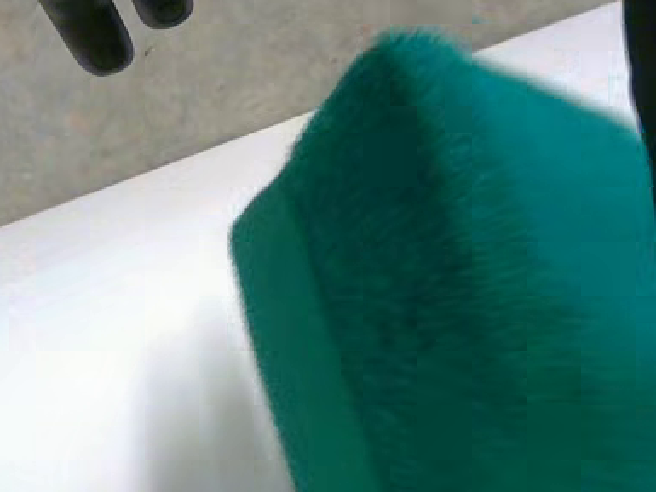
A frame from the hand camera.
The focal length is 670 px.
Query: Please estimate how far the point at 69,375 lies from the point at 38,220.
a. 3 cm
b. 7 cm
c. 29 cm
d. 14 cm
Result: c
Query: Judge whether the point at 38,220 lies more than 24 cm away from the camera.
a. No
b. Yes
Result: b
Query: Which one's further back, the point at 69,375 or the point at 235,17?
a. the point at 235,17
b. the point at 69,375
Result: a
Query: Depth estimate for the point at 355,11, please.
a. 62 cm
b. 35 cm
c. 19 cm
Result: a
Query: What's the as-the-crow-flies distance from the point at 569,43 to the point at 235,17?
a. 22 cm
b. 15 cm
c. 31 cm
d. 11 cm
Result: c
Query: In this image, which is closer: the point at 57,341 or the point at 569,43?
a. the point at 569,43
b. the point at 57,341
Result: b
